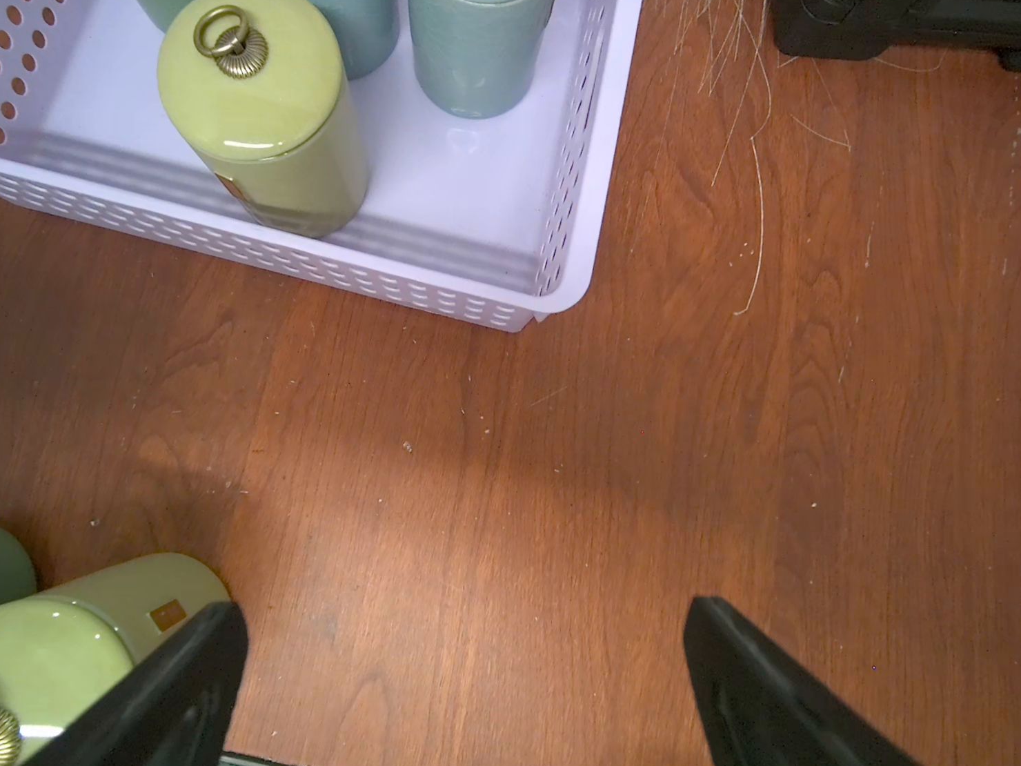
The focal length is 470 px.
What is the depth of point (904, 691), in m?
0.255
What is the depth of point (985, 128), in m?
0.315
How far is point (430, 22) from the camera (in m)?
0.238
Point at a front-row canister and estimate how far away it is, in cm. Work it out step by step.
Position in the image: (256, 102)
Edge pixels: (181, 135), (349, 90)
Size in pixels = sqrt((349 - 181)^2 + (135 - 90)^2) = 174 px
Physical size ≈ 7.2 cm
Distance = focal length * physical size / size in pixels = 470 * 7.2 / 174 = 19.4 cm
